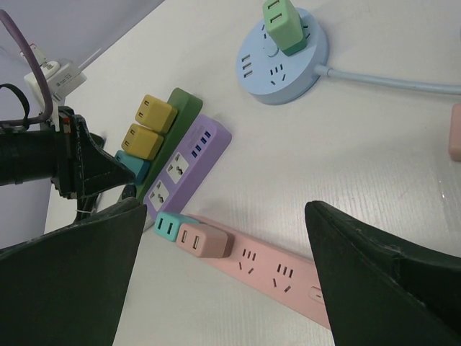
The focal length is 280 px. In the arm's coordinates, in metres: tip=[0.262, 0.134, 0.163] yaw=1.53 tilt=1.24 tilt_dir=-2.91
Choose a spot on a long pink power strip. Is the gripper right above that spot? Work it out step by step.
Long pink power strip: pixel (279, 273)
Spot straight below the gripper: (329, 226)
Gap right in the image ≈ -0.040 m
Gap up in the image ≈ -0.043 m
Image right, in the arm's axes = (cos(yaw), sin(yaw)) = (cos(1.53), sin(1.53)) = (0.041, 0.999)
Image up, in the arm's axes = (-sin(yaw), cos(yaw)) = (-0.999, 0.041)
Move = gap right · image right + gap up · image up = -0.040 · (0.041, 0.999) + (-0.043) · (-0.999, 0.041) = (0.041, -0.042) m
Target = tip + move = (0.262, 0.134) + (0.041, -0.042) = (0.303, 0.092) m
Length of the move = √(0.041² + (-0.042)²) = 0.059 m
Lined up (within 0.02 m)? 0.059 ≥ 0.02, so no
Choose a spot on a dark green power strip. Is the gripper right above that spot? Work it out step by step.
Dark green power strip: pixel (188, 104)
Spot straight below the gripper: (329, 226)
Gap right in the image ≈ -0.174 m
Gap up in the image ≈ 0.175 m
Image right, in the arm's axes = (cos(yaw), sin(yaw)) = (cos(1.53), sin(1.53)) = (0.041, 0.999)
Image up, in the arm's axes = (-sin(yaw), cos(yaw)) = (-0.999, 0.041)
Move = gap right · image right + gap up · image up = -0.174 · (0.041, 0.999) + 0.175 · (-0.999, 0.041) = (-0.182, -0.167) m
Target = tip + move = (0.262, 0.134) + (-0.182, -0.167) = (0.080, -0.033) m
Length of the move = √((-0.182)² + (-0.167)²) = 0.247 m
Lined up (within 0.02 m)? 0.247 ≥ 0.02, so no
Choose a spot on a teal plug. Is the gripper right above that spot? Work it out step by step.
Teal plug: pixel (282, 19)
Spot straight below the gripper: (329, 226)
Gap right in the image ≈ -0.001 m
Gap up in the image ≈ 0.186 m
Image right, in the arm's axes = (cos(yaw), sin(yaw)) = (cos(1.53), sin(1.53)) = (0.041, 0.999)
Image up, in the arm's axes = (-sin(yaw), cos(yaw)) = (-0.999, 0.041)
Move = gap right · image right + gap up · image up = -0.001 · (0.041, 0.999) + 0.186 · (-0.999, 0.041) = (-0.186, 0.007) m
Target = tip + move = (0.262, 0.134) + (-0.186, 0.007) = (0.076, 0.141) m
Length of the move = √((-0.186)² + 0.007²) = 0.186 m
Lined up (within 0.02 m)? 0.186 ≥ 0.02, so no
